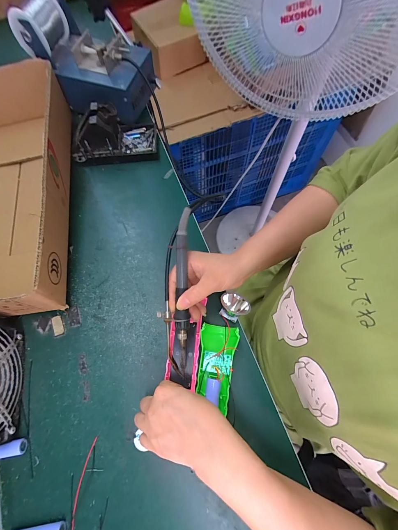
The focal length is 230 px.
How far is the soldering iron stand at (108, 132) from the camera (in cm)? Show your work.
Endpoints: (73, 135), (158, 135)
True span ≈ 15.3 cm
Apparent span = 158 - 73 = 85 px
Distance from the camera = focal length * true span / apparent span = 230 * 15.3 / 85 = 41.4 cm
